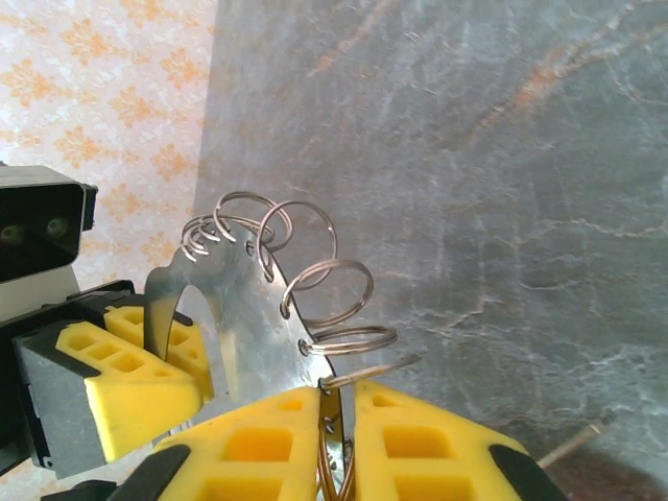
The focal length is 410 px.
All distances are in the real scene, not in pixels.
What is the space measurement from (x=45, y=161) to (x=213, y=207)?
0.895ft

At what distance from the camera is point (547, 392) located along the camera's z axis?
120mm

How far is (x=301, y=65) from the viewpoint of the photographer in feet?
0.973

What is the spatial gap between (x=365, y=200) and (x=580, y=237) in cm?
11.3

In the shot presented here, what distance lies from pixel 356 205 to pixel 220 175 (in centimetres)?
30.4

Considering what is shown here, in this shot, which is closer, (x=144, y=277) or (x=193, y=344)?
(x=193, y=344)

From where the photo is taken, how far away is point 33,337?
0.162 meters

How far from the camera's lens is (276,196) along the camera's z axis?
32.0 centimetres

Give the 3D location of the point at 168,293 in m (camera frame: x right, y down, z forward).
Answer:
(-0.064, 0.018, 0.152)

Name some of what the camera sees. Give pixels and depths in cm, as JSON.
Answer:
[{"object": "plate", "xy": [245, 303], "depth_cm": 12.3}]

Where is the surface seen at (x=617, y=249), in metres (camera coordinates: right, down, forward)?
(0.074, 0.001, 0.107)

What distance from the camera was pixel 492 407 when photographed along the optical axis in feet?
0.448

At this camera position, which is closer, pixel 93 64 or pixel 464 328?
pixel 464 328

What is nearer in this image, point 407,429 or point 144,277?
point 407,429

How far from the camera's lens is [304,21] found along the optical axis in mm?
298

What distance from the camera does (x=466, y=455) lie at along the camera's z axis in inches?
2.44

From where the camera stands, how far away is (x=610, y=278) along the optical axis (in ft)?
0.354

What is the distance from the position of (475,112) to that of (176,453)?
0.143 metres
